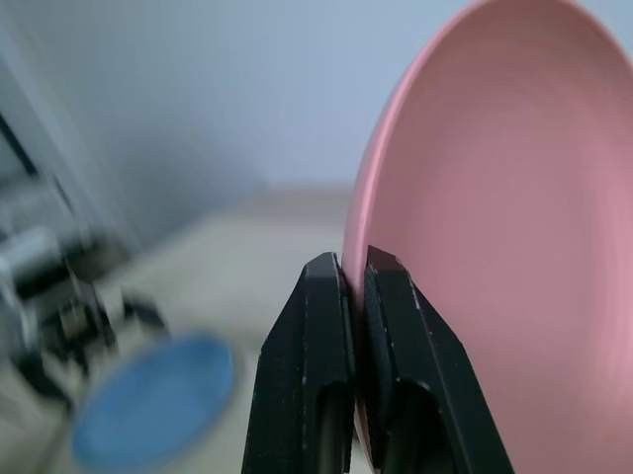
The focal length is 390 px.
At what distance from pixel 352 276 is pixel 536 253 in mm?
110

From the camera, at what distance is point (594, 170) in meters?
0.17

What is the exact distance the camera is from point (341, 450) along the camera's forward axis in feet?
0.21

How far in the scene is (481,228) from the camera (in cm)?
13.5

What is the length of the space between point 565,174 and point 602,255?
0.141ft

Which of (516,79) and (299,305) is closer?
(299,305)

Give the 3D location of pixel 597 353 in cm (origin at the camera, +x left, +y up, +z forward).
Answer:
(-12.1, -5.0, 16.5)

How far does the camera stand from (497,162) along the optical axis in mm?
142

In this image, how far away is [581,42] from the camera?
0.14 metres

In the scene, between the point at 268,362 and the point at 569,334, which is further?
the point at 569,334

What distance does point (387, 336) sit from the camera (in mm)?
65

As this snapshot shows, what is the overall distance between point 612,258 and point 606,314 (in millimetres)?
26

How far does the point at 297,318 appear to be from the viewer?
7.0 cm

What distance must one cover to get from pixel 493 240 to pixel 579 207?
6.0cm

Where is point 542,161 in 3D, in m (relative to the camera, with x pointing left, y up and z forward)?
(-0.092, 0.031, 0.156)

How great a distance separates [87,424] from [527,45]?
0.52 m

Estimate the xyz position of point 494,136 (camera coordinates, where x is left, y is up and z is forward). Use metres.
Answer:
(-0.065, 0.036, 0.140)

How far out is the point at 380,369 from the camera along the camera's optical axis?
0.214 ft

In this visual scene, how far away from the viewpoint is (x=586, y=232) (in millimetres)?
170

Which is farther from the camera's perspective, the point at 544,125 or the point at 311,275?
the point at 544,125

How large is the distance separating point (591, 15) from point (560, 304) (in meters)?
0.11
